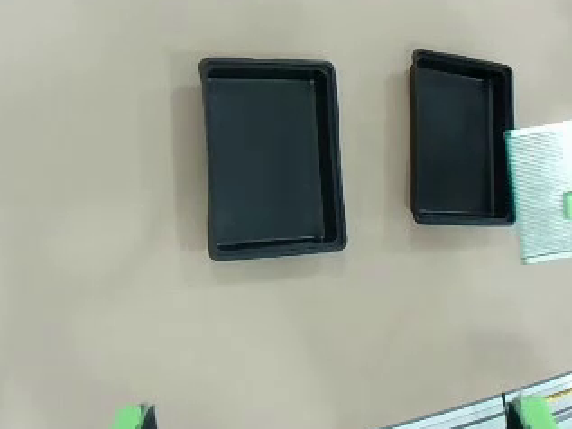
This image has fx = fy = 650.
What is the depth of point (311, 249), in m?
0.63
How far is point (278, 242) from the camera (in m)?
0.64
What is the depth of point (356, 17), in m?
0.69
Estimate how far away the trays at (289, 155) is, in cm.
64.0
